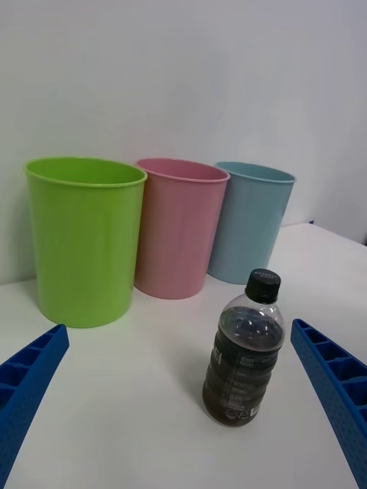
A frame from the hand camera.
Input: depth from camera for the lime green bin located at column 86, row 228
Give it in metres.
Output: 0.375 m.
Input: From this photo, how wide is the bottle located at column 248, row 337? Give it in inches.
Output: 2.5 in.
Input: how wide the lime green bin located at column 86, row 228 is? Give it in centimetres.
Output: 13.9 cm.
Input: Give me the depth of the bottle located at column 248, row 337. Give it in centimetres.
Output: 28.9 cm.
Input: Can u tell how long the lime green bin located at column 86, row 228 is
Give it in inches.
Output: 10.4 in.
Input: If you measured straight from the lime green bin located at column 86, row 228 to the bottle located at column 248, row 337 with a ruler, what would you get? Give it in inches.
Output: 9.1 in.
